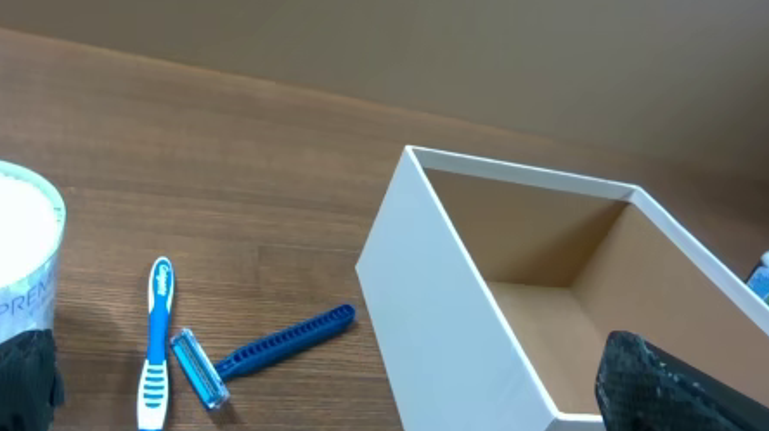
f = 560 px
closer_to_gripper the blue razor located at (205, 374) vs the blue toothbrush located at (163, 283): blue razor
